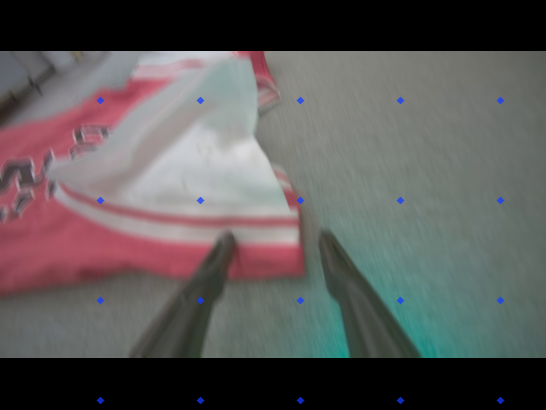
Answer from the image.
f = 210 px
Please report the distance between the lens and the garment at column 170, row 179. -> approximately 4.3 inches
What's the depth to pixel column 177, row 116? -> approximately 4.6 inches
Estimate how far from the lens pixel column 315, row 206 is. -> approximately 4.6 inches
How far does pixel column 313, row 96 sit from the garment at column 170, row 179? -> approximately 5.3 inches
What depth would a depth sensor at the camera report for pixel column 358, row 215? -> approximately 4.4 inches
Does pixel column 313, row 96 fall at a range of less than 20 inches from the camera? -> yes
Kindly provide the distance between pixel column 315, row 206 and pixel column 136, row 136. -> approximately 4.2 inches
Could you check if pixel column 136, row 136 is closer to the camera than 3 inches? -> no
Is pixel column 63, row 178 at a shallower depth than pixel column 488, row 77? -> yes
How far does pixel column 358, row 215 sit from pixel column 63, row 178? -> approximately 6.3 inches
